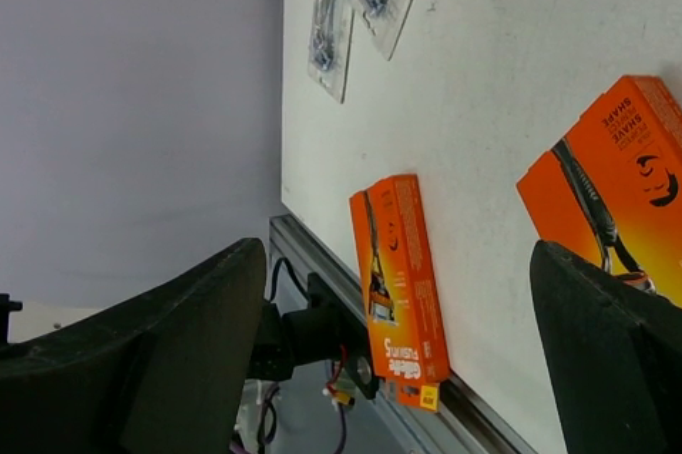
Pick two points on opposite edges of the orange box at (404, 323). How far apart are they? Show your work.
Real span ~ 19.7 cm
Edges: (381, 181), (418, 406)
Apparent span = sqrt((418 - 381)**2 + (406 - 181)**2) = 228 px
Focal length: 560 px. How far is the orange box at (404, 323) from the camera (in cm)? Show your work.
Depth = focal length * real span / apparent span = 560 * 19.7 / 228 = 48.4 cm
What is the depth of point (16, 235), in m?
0.739
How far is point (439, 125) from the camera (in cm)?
45.6
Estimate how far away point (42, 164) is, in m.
0.733
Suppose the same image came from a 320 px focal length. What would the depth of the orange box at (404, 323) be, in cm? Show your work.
Depth = focal length * real span / apparent span = 320 * 19.7 / 228 = 27.6 cm
